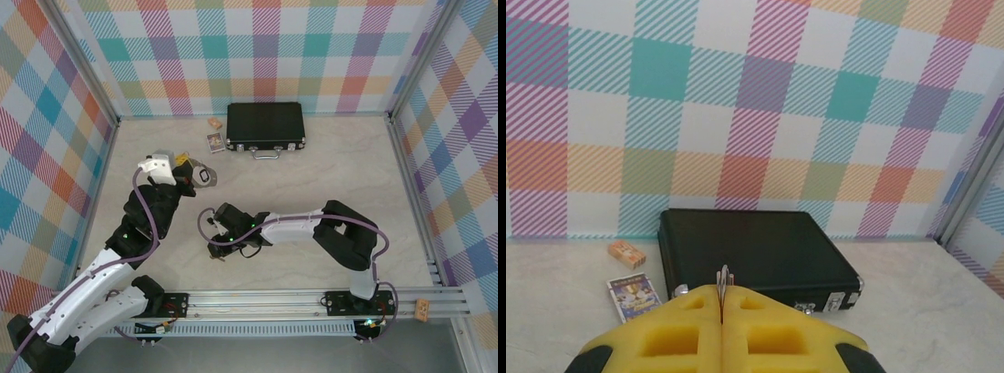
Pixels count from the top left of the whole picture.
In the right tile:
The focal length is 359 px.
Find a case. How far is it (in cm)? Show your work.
Pixel: (751, 245)
Edges: (659, 245), (853, 269)
Size in the image = sqrt((853 - 659)^2 + (269 - 245)^2) = 195 px
Actual size: about 31.4 cm
Depth = focal length * actual size / size in the image = 359 * 31.4 / 195 = 57.8 cm
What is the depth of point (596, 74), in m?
0.528
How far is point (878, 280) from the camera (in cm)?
66.6
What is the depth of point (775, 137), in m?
0.652
